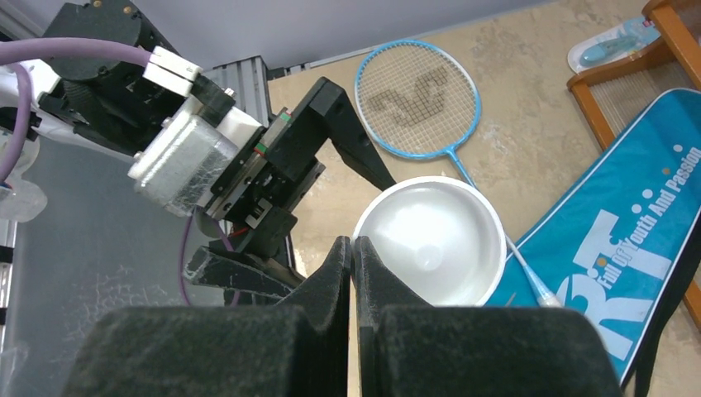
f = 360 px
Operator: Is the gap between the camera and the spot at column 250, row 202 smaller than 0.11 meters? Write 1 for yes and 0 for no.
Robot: 0
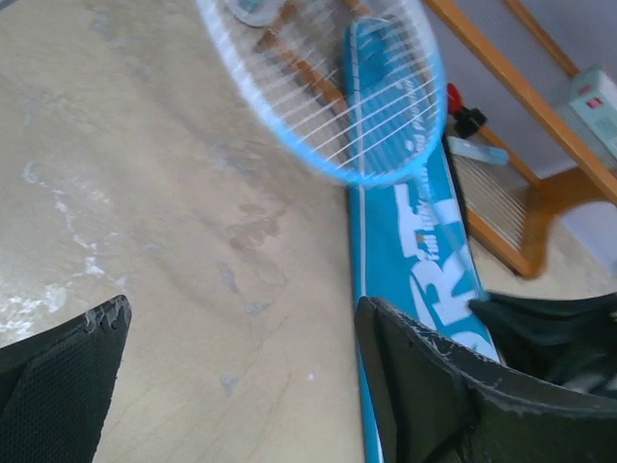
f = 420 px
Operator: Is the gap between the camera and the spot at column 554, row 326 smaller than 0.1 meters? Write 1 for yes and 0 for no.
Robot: 0
